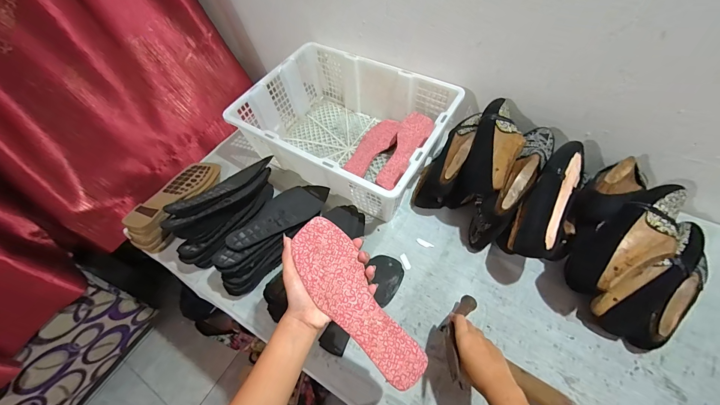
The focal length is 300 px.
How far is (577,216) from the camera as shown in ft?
1.85

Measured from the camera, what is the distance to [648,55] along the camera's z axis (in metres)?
0.50

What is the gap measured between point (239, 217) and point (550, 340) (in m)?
0.68

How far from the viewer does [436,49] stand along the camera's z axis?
0.69 m

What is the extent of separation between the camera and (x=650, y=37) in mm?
489

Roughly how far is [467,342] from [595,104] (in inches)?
20.82

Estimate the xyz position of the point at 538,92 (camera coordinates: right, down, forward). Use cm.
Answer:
(37.2, -23.1, 63.7)

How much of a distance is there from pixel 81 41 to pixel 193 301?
998 millimetres

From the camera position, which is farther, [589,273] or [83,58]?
[83,58]

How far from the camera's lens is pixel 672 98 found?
52.9 cm

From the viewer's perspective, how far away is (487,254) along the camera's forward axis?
652mm

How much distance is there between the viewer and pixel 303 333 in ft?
1.25

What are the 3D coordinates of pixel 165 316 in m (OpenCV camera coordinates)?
(-0.855, 0.501, 1.338)

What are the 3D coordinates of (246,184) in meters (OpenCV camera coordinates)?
(-0.260, -0.042, 0.697)

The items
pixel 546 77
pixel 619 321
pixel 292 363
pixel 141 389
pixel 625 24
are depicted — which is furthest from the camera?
pixel 141 389

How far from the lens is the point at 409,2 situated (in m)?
0.65

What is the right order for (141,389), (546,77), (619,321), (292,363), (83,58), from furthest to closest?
(141,389) > (83,58) > (546,77) > (619,321) > (292,363)

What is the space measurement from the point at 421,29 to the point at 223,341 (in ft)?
4.36

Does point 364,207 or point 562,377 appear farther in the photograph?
point 364,207

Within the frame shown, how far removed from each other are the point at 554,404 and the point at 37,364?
1289 mm

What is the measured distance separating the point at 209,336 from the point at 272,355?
3.820 ft

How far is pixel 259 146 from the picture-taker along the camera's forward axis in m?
0.85

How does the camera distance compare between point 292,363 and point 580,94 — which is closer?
point 292,363
